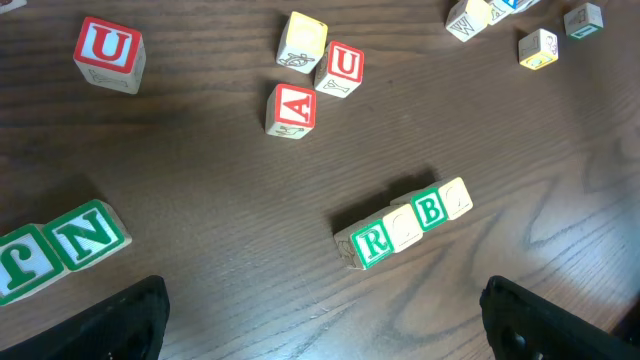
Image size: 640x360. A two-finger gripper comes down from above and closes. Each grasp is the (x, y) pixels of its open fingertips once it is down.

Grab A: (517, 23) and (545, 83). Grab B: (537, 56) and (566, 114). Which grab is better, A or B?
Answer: A

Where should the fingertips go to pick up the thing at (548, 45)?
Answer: [[511, 37], [547, 72]]

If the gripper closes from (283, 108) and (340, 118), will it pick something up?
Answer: No

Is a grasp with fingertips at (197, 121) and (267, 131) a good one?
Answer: No

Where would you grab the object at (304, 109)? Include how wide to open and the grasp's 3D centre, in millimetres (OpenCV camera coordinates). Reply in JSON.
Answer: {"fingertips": [[242, 95], [327, 127]], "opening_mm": 71, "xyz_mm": [-28, -53, 256]}

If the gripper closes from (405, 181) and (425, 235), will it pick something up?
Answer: Yes

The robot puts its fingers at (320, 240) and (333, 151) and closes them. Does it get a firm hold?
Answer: No

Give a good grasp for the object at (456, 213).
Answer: [[386, 188], [411, 247]]

